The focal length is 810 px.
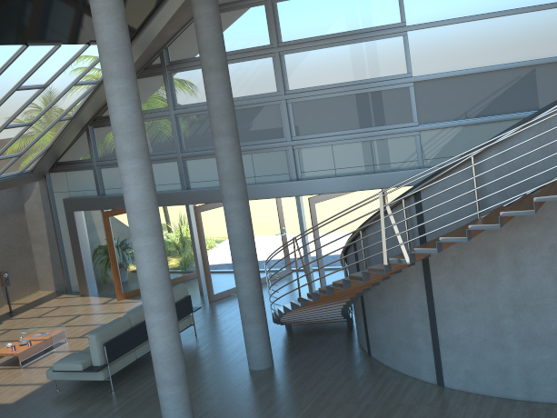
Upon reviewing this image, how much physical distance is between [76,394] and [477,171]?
22.3ft

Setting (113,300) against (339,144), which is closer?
(339,144)

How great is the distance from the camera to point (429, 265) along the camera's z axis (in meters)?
9.99

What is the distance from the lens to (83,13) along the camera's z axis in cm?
1258

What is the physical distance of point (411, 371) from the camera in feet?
35.1

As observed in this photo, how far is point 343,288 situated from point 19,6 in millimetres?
5999

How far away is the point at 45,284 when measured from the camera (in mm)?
19817

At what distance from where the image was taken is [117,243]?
57.7ft

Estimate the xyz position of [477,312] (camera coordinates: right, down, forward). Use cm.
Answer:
(239, 124, 960)

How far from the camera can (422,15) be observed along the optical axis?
14039mm

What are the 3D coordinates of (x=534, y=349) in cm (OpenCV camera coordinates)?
(297, 162, 924)

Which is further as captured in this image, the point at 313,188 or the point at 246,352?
the point at 313,188

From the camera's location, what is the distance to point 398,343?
35.6ft

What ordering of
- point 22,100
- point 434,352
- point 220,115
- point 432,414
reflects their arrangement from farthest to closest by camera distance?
point 22,100 → point 220,115 → point 434,352 → point 432,414

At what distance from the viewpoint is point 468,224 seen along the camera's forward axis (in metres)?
8.77

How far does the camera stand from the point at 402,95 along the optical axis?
1442 cm

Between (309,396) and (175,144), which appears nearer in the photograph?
(309,396)

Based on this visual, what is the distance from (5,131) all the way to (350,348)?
7.68 m

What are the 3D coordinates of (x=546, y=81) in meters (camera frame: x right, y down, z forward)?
(4.60, -2.19, 13.67)

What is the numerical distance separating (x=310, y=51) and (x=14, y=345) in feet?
24.3

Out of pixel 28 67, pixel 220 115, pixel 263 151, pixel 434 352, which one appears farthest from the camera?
pixel 263 151

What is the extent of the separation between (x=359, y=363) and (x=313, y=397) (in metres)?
1.25

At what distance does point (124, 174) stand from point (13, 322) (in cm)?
908
